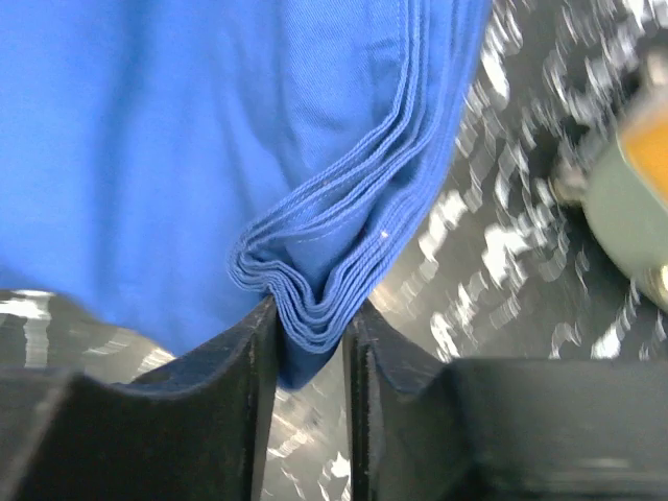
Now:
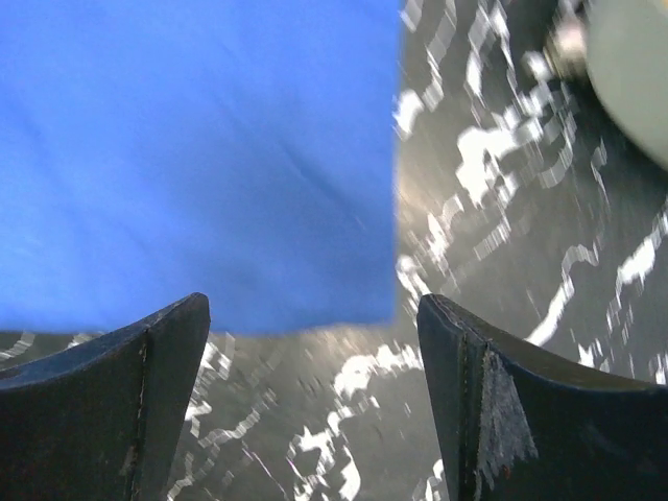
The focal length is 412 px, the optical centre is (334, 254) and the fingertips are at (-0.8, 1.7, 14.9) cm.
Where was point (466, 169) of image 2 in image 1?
[489, 256]
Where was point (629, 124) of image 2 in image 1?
[607, 245]
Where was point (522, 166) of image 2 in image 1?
[530, 262]
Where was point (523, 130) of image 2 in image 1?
[533, 237]
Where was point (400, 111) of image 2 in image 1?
[449, 206]
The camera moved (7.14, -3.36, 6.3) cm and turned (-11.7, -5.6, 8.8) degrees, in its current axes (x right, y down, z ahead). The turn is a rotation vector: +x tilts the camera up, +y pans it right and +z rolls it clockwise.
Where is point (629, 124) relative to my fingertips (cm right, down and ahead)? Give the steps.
In image 1: (607, 245)
Lens distortion: small
Without the rotation = (607, 245) rotated by (11.7, 5.6, -8.8) degrees = (669, 105)
Disparity in x = 669 − 629 = 40 px
Pixels from centre = 669 − 334 = 335 px
Depth = (focal length × move right − pixels from centre × move ahead) ÷ disparity = (412 × 7.14 − 335 × 6.3) ÷ 40 = (2941.68 − 2110.5) ÷ 40 = 831.18 ÷ 40 = 20.8 cm
Right of the camera ≈ 15.1 cm
Down from the camera ≈ -6.6 cm
Offset = (right, down, depth) − fingertips = (15.1, -6.6, 20.8) − (-0.8, 1.7, 14.9) = (15.9, -8.3, 5.9) cm
Would closing now pinch that exact spot? no
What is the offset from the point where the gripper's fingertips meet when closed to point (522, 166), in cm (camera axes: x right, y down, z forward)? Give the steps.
In image 1: (530, 262)
Lens distortion: small
Without the rotation = (530, 262) rotated by (11.7, 5.6, -8.8) degrees = (580, 139)
Disparity in x = 580 − 522 = 58 px
Pixels from centre = 580 − 334 = 246 px
Depth = (focal length × move right − pixels from centre × move ahead) ÷ disparity = (412 × 7.14 − 246 × 6.3) ÷ 58 = (2941.68 − 1549.8) ÷ 58 = 1391.88 ÷ 58 = 24.0 cm
Right of the camera = (x − centre x) × depth ÷ focal length = (522 − 334) × 24.0 ÷ 412 = 11.0 cm
Down from the camera = (y − centre y) × depth ÷ focal length = (166 − 254) × 24.0 ÷ 412 = -5.1 cm
Offset = (right, down, depth) − fingertips = (11.0, -5.1, 24.0) − (-0.8, 1.7, 14.9) = (11.8, -6.8, 9.1) cm
Would closing now pinch that exact spot? no
